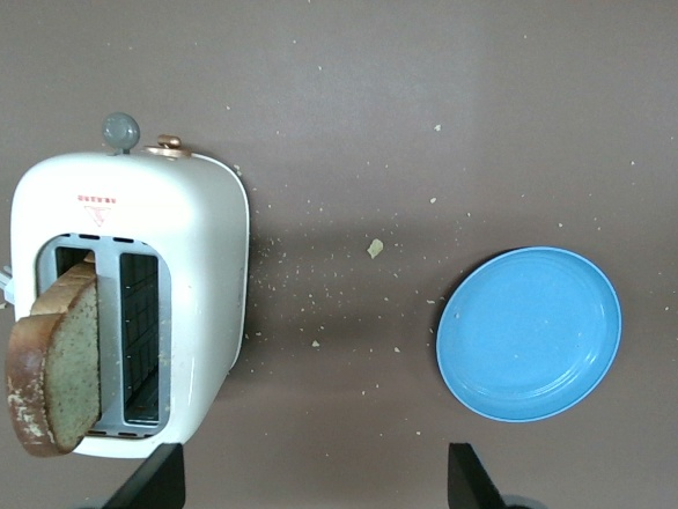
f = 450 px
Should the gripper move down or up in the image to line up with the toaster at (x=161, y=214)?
up
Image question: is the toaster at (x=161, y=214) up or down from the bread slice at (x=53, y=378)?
up
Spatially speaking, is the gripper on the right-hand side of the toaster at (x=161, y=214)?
yes
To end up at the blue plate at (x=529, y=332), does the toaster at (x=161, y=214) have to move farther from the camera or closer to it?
farther
